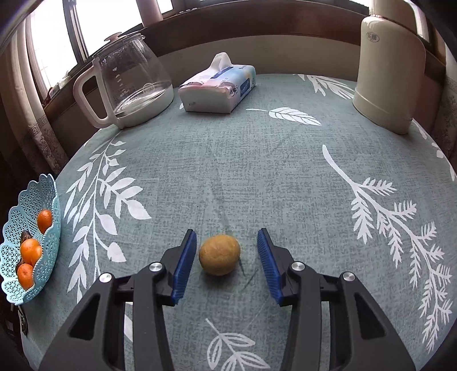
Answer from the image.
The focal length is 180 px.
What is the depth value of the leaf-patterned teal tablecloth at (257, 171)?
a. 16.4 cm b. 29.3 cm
a

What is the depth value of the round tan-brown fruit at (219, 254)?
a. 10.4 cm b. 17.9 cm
a

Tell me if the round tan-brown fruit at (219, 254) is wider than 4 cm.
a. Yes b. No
b

